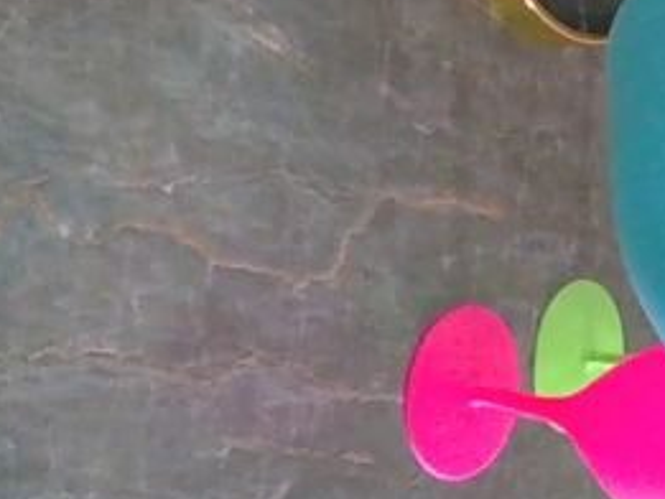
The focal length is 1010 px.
[request] The surface at [421, 232] vs the surface at [589, 245]: is the first one nearer the camera?
[reply] Yep
[request] The surface at [14, 202] nearer to the lens than the surface at [513, 327]?
[reply] Yep
[request] distance camera the surface at [352, 189]
[reply] About 386 millimeters
